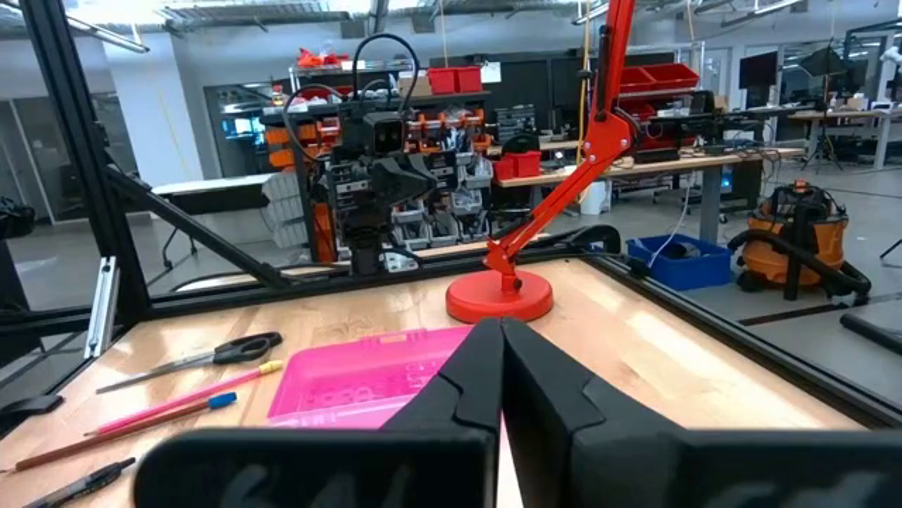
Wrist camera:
Input: Which way, and how far, should the hand shift sideways to be centered on the black pen in metres? Digits only. Positive means right.
Output: -0.286
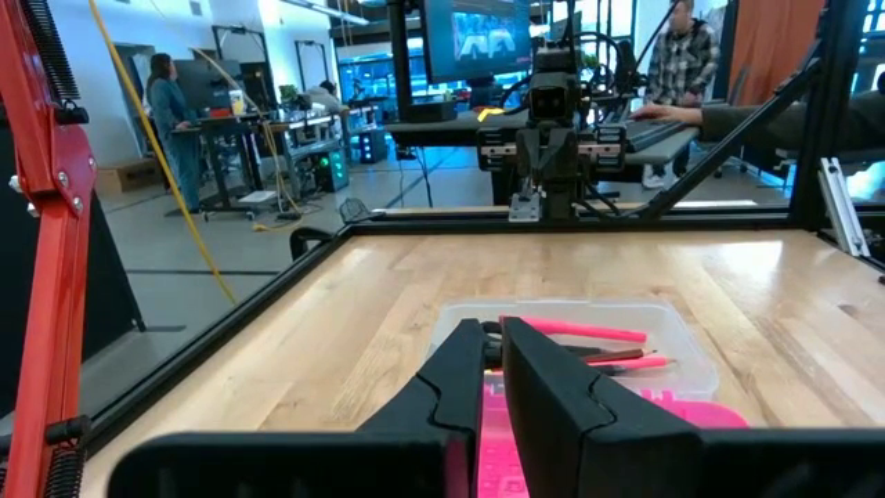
Input: Which way, and how far, should the hand shift sideways to be centered on the pink pen at (567, 327) in metres? Digits only. Positive means right.
Output: +0.105
